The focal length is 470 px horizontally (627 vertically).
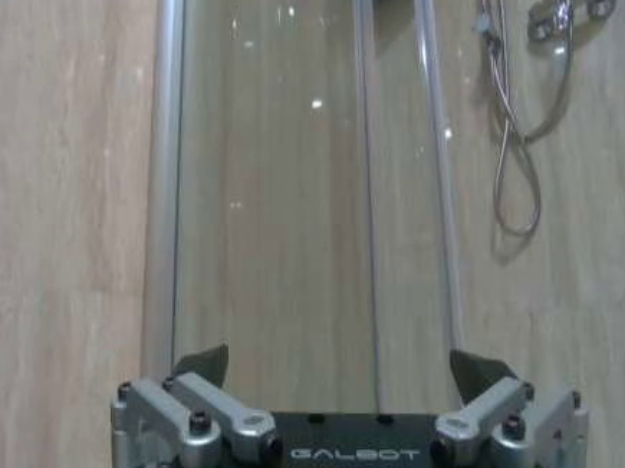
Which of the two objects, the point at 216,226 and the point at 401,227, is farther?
the point at 216,226

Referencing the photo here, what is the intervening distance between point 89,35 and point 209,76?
19.8 centimetres

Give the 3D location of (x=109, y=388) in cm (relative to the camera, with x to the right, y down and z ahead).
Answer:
(-30.3, 17.3, 71.2)

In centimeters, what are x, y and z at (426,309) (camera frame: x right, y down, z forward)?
(14.1, 7.0, 58.6)

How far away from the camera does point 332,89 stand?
0.69 meters

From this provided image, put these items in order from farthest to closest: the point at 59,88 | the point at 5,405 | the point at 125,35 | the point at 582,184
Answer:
the point at 582,184
the point at 125,35
the point at 59,88
the point at 5,405

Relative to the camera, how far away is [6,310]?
2.030 feet

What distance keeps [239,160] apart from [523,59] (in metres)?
0.98

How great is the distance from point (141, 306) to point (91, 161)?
0.626 feet

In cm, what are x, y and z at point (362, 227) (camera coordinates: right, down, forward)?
(6.7, -0.7, 62.9)

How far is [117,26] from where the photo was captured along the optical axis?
80.3 centimetres

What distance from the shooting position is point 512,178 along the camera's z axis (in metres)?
1.32

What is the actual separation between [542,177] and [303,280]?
0.90 m

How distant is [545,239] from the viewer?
49.43 inches

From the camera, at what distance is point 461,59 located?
1447mm

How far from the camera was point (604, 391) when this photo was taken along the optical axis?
3.735 ft

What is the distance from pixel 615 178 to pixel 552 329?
1.086 feet

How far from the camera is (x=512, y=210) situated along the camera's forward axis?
131.1 cm

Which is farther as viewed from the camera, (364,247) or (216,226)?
(216,226)

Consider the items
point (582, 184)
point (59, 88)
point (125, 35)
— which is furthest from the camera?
point (582, 184)

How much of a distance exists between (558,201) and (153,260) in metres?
1.04

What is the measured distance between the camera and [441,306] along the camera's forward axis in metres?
0.58

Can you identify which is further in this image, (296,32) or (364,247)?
(296,32)
